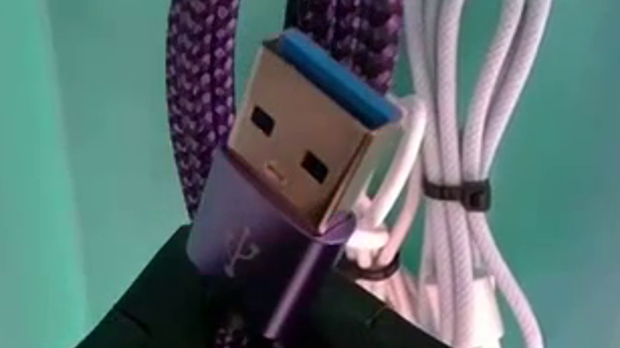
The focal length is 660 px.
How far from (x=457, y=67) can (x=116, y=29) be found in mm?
79

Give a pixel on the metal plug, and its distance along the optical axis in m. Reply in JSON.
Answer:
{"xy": [233, 255], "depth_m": 0.074}

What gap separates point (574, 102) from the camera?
17.4 cm

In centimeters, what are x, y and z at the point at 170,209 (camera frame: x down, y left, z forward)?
(0.9, 3.5, 16.4)

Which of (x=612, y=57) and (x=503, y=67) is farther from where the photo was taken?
(x=612, y=57)

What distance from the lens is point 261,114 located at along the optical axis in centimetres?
7.4

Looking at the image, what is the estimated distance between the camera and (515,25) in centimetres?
14.6

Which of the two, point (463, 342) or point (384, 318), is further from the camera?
point (463, 342)

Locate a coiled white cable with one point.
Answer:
[475, 134]

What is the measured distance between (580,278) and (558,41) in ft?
0.220

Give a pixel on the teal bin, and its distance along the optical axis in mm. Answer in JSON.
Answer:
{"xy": [3, 94], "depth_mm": 143}

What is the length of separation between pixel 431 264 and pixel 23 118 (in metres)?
0.101

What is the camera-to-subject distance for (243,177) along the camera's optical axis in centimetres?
7.3

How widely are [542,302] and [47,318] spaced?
0.135 metres

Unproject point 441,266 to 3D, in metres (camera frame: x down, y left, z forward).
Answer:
(0.020, -0.028, 0.157)

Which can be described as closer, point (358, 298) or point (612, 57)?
point (358, 298)

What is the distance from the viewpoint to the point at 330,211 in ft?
0.229

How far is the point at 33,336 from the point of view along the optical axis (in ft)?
0.560

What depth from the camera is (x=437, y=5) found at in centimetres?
14.9

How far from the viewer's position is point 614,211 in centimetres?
18.9
